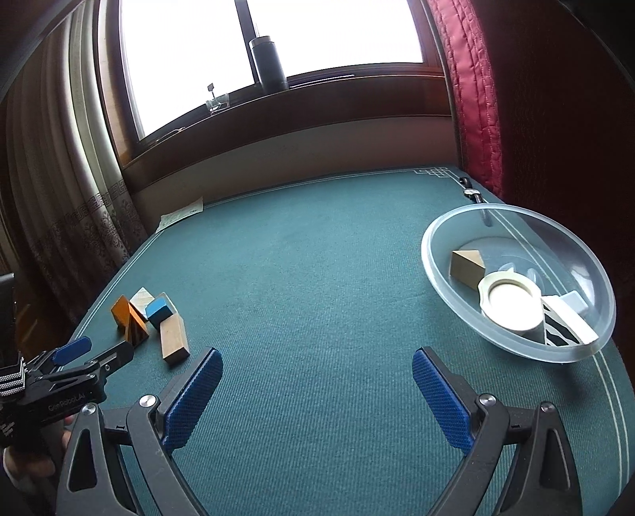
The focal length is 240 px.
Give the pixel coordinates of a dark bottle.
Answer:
(268, 64)

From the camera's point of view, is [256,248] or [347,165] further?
[347,165]

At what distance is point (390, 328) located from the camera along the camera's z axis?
19.6cm

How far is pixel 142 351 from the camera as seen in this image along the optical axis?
23.0 centimetres

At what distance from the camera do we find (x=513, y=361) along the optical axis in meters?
0.138

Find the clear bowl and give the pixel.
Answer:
(445, 226)

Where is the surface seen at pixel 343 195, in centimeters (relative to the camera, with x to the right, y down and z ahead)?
(4.5, -15.8, 43.5)

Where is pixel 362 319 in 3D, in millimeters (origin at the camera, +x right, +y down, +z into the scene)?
(38, 34, 210)

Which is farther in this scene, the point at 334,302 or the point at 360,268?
the point at 360,268

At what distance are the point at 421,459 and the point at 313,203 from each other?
40.9 cm

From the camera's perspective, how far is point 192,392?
7.8 centimetres

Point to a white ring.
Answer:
(510, 300)

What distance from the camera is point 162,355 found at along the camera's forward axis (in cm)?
20.2

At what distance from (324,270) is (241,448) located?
0.199 metres

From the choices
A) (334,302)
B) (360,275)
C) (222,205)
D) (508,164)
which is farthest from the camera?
(222,205)

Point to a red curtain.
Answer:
(474,95)

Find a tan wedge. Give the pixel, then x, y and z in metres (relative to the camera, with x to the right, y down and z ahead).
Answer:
[466,264], at (0.135, -0.014, 0.195)

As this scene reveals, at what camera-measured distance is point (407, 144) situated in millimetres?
511

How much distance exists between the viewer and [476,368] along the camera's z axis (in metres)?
0.146

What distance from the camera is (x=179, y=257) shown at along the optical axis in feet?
1.287

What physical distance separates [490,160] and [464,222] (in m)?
0.208

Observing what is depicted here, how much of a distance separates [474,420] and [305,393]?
0.130 m
